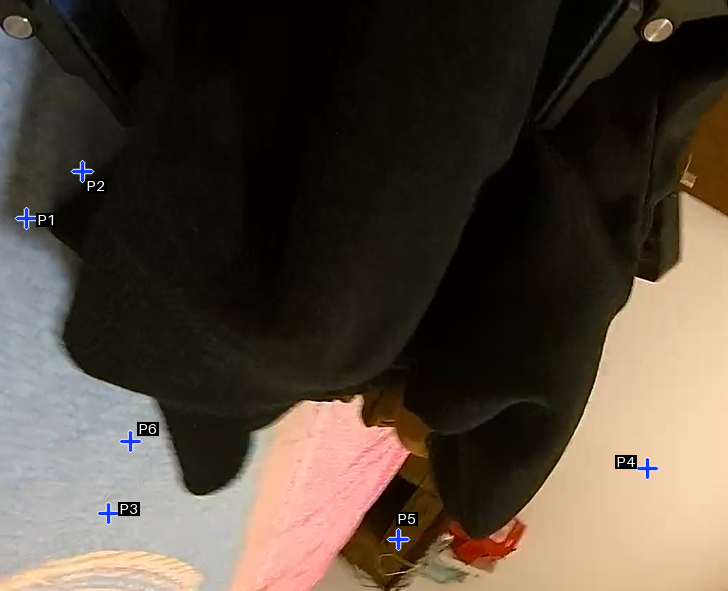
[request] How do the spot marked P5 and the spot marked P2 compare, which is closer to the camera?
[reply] The spot marked P2.
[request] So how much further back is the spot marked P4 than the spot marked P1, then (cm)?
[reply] 154.2 centimetres.
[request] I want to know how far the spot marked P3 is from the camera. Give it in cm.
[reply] 18.8 centimetres.
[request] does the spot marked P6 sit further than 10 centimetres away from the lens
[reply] Yes.
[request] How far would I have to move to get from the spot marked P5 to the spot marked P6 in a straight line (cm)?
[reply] 193.0 centimetres.
